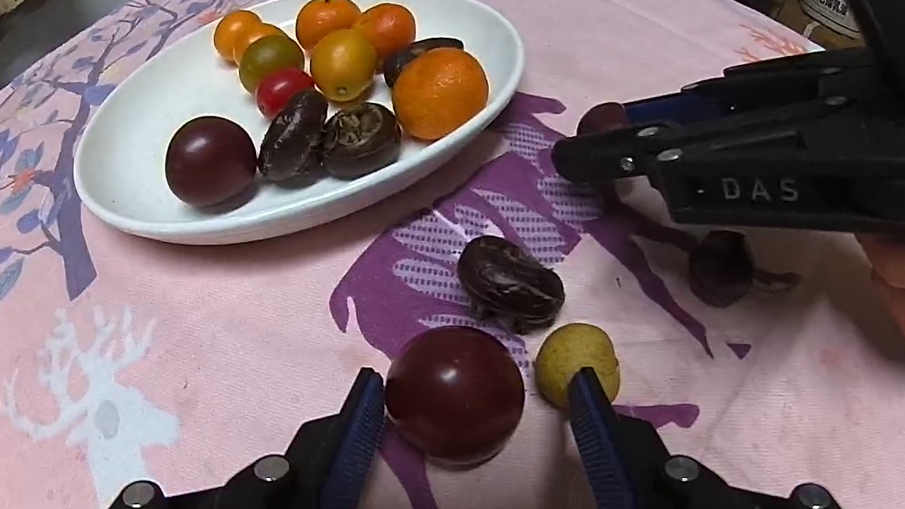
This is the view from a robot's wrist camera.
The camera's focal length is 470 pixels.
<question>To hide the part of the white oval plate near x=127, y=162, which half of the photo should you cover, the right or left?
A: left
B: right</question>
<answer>A</answer>
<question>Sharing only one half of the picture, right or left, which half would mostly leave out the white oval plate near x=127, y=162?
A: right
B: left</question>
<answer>A</answer>
